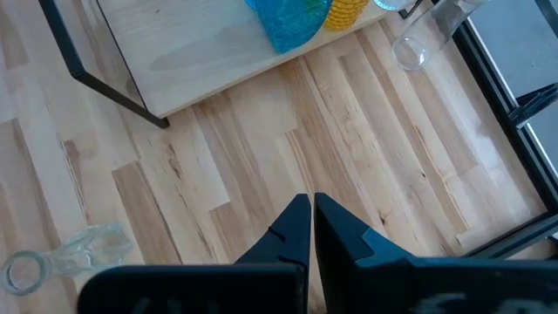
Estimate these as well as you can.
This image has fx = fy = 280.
Which of these is closer to the viewer: pixel <384, 64> or pixel <378, 292>? Answer: pixel <378, 292>
Between pixel <162, 161> and pixel <357, 246>, which is further from where the shot was taken? Answer: pixel <162, 161>
I want to know how far pixel <215, 123> is from pixel <510, 200>. A rough figure will do. Answer: 0.44 metres
How far into the scene is pixel <510, 200>, counting from the camera? A rough figure will do. Answer: 0.41 metres
